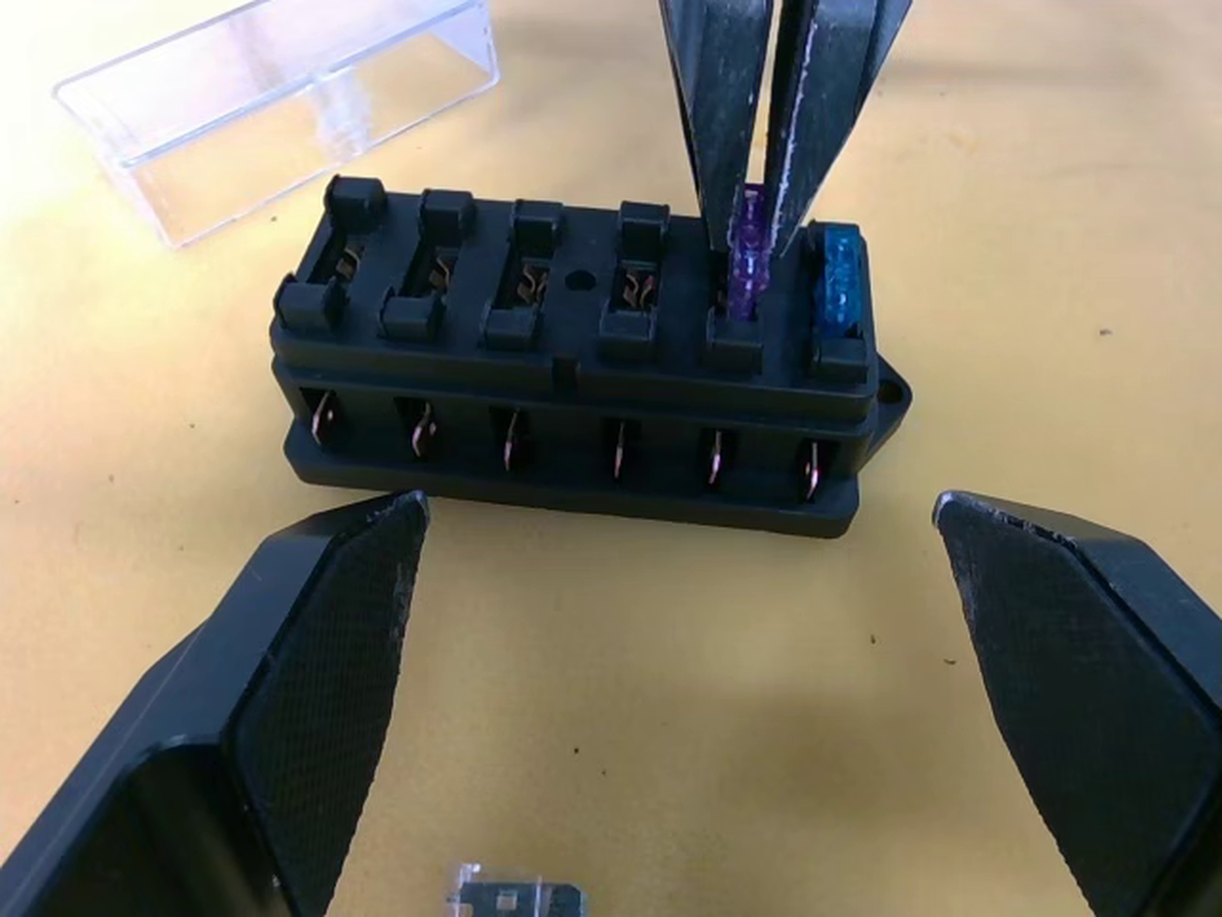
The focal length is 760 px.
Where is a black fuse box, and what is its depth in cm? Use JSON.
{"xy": [503, 352], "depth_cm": 11.4}
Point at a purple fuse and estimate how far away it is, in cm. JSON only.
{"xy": [749, 237], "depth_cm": 11.1}
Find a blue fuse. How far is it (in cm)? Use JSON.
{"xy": [837, 291], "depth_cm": 11.2}
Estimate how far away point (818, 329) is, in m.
0.111
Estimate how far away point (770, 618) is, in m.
0.122
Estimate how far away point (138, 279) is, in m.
0.163
